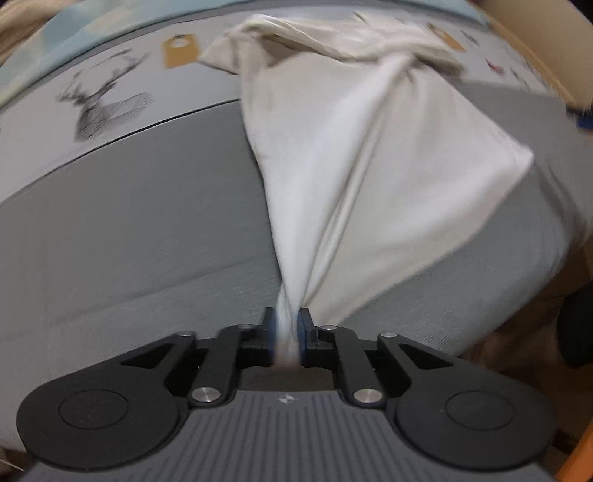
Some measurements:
Question: Point (x=368, y=299) is how far from the camera (inches)? Round it.
Answer: 8 inches.

Question: Point (x=96, y=154) further away than point (x=441, y=348)?
Answer: Yep.

Question: For this image, determine the depth of point (x=391, y=190). I need it in inches. Round it.
Answer: 10 inches.

Question: What's the as-the-crow-flies distance from point (x=430, y=160) to point (x=254, y=250) (inches)? Round it.
Answer: 8 inches.

Question: From where this photo was taken, how far away is point (x=254, y=250) (inches)? Round it.
Answer: 9 inches.

Question: What is the depth value of point (x=490, y=169) (inches)? Round it.
Answer: 11 inches.

Question: Can you tell how far point (x=430, y=160) is from the camera (inches)? Round it.
Answer: 11 inches.

Question: how far between point (x=391, y=190) and point (x=441, y=348)
I need it in inches. Round it.
Answer: 6 inches.

